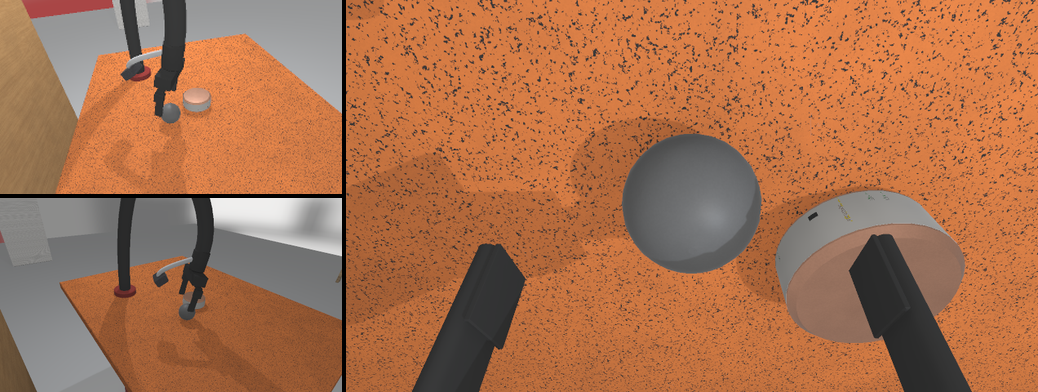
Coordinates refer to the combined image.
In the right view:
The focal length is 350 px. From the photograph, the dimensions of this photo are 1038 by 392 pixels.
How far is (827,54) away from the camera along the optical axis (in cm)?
13.8

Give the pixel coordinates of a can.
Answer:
(837,243)

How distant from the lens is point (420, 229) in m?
0.187

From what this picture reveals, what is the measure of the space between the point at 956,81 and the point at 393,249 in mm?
293

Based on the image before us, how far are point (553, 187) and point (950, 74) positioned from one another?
0.603 ft

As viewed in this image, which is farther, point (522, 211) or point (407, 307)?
point (407, 307)

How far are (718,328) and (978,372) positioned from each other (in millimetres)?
220

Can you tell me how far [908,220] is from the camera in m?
0.151

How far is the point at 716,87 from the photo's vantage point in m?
0.145

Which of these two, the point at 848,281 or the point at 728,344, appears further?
the point at 728,344

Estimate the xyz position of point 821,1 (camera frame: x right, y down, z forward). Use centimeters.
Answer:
(4.8, -7.2, 12.8)

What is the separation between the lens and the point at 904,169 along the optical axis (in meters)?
0.169

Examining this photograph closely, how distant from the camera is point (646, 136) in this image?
0.157 meters

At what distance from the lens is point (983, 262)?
206mm

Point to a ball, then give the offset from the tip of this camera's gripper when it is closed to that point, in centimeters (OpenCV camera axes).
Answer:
(691, 203), offset (0.1, -1.6, 0.9)

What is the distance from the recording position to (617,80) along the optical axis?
0.143m

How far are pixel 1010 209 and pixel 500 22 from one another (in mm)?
257

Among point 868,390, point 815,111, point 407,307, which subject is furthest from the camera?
point 868,390

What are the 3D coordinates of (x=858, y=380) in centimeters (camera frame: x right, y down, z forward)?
(13.5, 14.9, 28.1)
